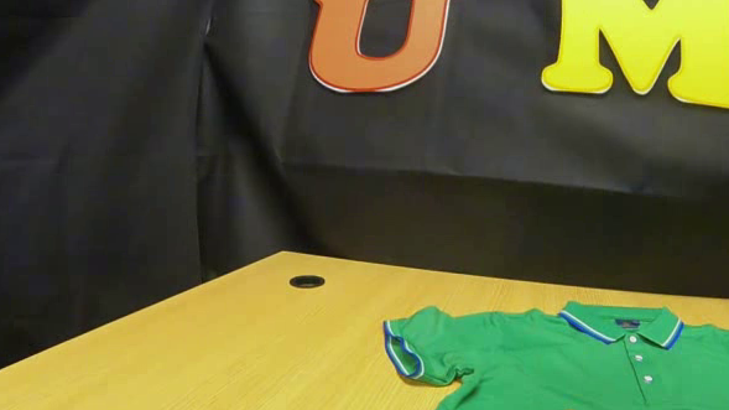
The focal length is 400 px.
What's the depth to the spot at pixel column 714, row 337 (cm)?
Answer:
28.4 cm
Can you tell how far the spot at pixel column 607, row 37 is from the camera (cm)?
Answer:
43.9 cm
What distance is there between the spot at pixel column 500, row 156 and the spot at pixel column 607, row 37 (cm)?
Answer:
25.9 cm
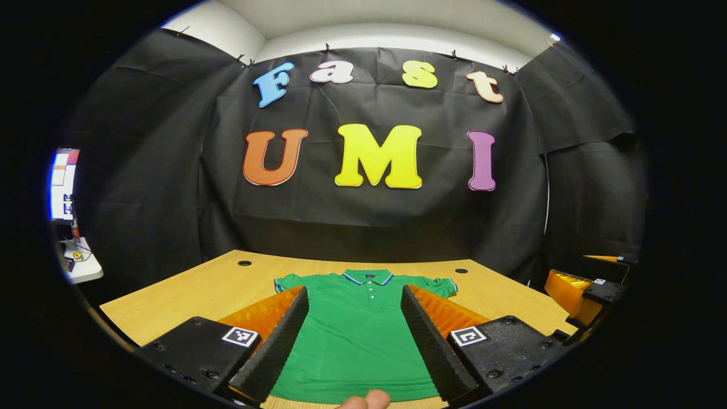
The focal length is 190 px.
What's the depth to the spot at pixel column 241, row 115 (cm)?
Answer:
62.8 cm
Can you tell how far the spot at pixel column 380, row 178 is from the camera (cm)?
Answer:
64.1 cm
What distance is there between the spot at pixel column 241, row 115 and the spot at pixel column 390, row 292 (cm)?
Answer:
101.7 cm
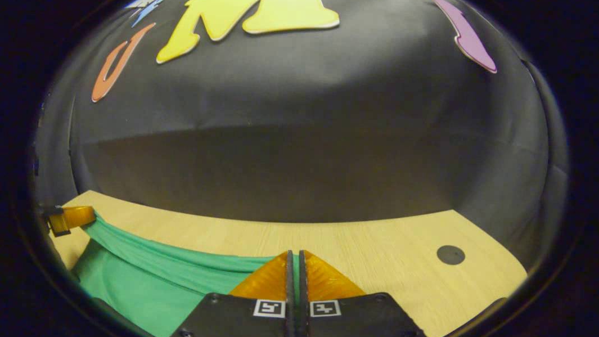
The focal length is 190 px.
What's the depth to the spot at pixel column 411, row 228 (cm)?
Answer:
27.0 cm
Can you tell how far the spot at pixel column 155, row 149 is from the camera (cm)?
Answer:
23.9 cm
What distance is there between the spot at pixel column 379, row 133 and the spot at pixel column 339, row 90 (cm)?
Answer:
8.5 cm
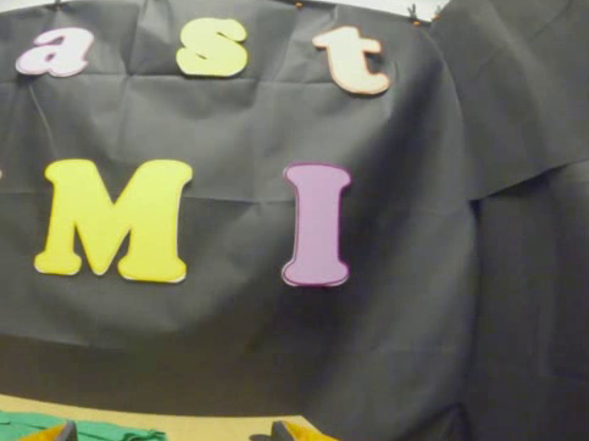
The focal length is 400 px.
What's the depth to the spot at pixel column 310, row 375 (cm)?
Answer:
87.2 cm
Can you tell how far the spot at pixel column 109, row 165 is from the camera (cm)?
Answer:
84.7 cm
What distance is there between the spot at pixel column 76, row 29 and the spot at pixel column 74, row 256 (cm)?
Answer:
84.8 cm
